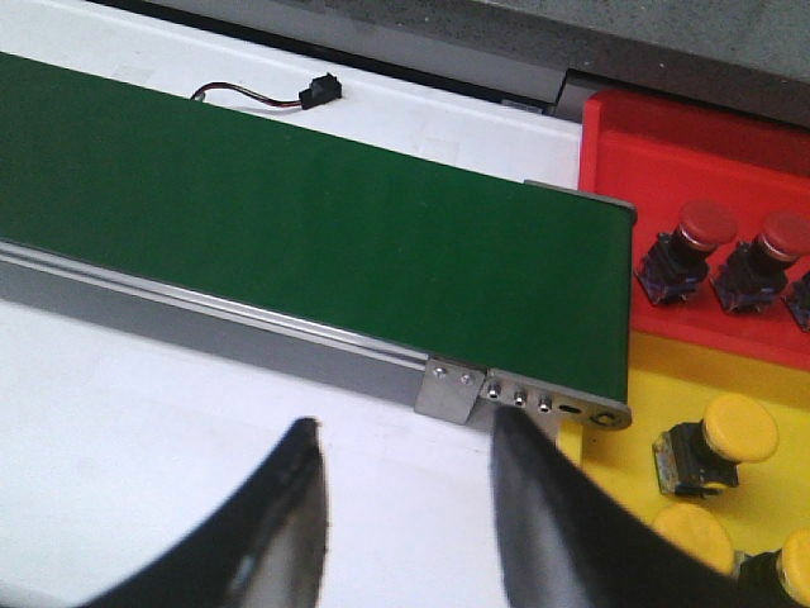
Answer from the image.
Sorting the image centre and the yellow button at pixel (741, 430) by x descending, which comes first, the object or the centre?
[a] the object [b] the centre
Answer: [a]
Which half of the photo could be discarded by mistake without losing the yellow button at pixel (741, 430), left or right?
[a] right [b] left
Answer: [b]
